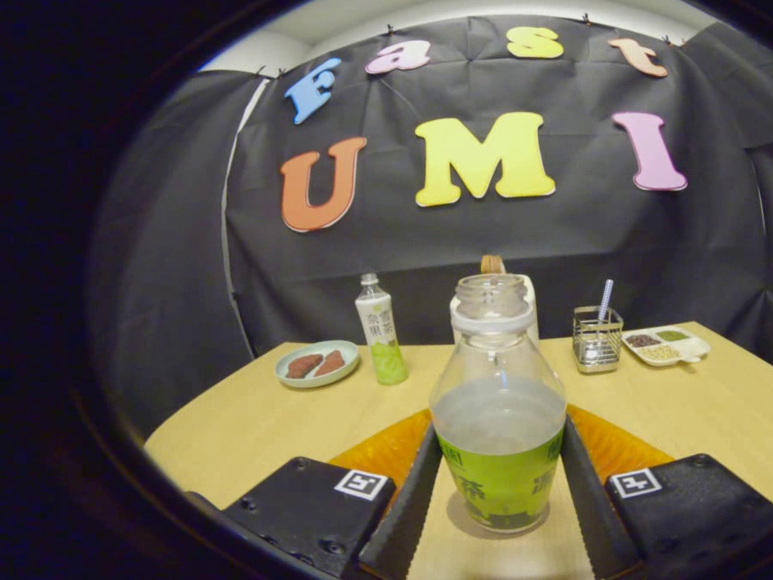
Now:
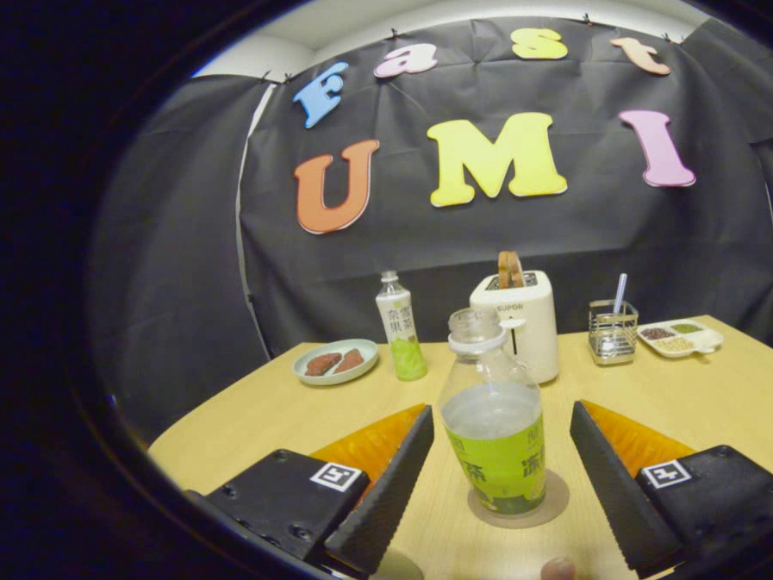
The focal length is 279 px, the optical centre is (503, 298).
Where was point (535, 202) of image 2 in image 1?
[522, 203]
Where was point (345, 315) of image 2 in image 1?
[327, 316]
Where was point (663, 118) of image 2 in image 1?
[657, 121]
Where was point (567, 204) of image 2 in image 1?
[554, 206]
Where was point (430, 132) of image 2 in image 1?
[418, 130]
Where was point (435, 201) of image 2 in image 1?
[420, 200]
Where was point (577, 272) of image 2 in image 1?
[562, 277]
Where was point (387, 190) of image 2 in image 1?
[372, 189]
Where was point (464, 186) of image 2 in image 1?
[451, 186]
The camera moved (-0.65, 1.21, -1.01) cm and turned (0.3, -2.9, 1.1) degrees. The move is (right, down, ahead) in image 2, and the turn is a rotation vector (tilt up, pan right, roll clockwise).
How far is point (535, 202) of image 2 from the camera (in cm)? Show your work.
In image 1: (522, 203)
Lens distortion: too large to triangulate
Estimated depth ≈ 62.8 cm
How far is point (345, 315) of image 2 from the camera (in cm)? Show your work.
In image 1: (327, 316)
Lens distortion: too large to triangulate
Estimated depth ≈ 69.9 cm
